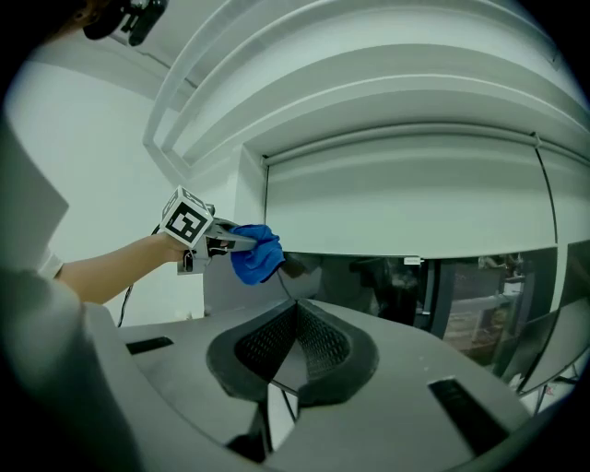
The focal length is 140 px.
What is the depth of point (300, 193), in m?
0.738
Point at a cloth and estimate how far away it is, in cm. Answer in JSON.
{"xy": [256, 254], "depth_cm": 30.5}
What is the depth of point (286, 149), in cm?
77.8
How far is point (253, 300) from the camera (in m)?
0.325
